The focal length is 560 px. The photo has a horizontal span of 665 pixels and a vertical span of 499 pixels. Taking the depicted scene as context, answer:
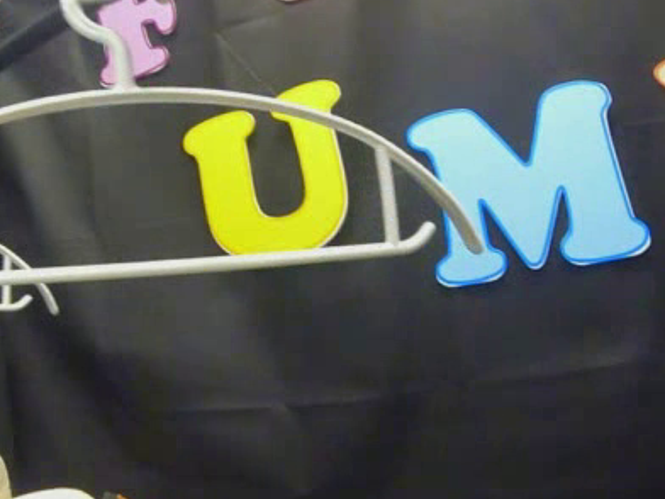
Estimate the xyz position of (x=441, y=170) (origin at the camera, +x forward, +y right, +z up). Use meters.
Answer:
(0.823, 0.175, 0.132)

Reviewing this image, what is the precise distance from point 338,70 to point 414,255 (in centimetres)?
36.7

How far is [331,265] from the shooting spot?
81.8 cm

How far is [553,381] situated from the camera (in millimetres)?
745

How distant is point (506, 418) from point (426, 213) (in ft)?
1.173

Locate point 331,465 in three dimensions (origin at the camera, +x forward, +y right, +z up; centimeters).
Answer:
(77.8, 2.3, -36.5)

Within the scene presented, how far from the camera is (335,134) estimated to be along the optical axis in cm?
86.5

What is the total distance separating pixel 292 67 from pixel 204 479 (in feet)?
2.617

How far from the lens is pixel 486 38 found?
82.8 centimetres

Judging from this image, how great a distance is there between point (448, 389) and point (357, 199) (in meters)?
0.344

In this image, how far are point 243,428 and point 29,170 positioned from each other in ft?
2.301

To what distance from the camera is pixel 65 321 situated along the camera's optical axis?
885 mm

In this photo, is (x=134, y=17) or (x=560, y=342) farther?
(x=134, y=17)

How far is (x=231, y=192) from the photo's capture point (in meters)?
0.880

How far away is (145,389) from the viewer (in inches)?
33.06

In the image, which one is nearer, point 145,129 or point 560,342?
point 560,342

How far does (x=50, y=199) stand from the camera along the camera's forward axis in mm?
935

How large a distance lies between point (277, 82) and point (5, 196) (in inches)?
24.25

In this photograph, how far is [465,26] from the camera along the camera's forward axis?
83.9 centimetres

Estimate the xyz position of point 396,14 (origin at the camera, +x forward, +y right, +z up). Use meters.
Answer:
(0.871, 0.148, 0.447)

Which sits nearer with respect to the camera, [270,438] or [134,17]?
[270,438]
